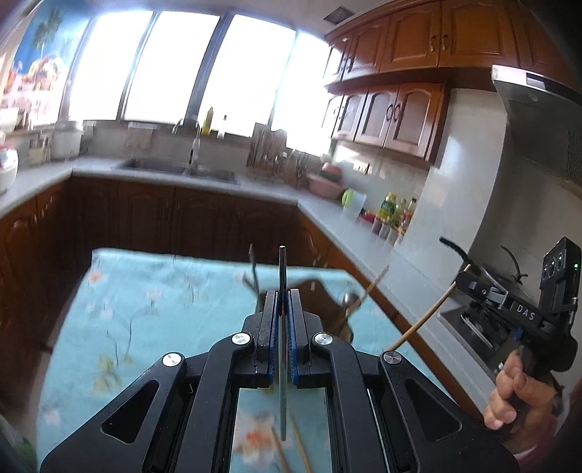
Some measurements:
In this picture, how far from the camera is the light blue flowered cloth at pixel <109, 328> in mm?
approx. 298 millimeters
Let me know the depth of the surface at <111, 267>. Give it in mm.
approx. 433 millimeters
Tell me the distance from the camera to the surface at <397, 131>. Give it in mm.
approx. 948 millimeters
distance from camera to the surface at <245, 149> in mm?
approx. 1638 millimeters
i need the depth for the surface at <235, 272>
Give it in mm.
approx. 591 millimeters
The surface at <395, 320> closer than the surface at <341, 172>? (Y/N)
Y
How distant is the light blue flowered cloth at pixel <109, 328> from the surface at <395, 320> in mm?
approx. 728 millimeters
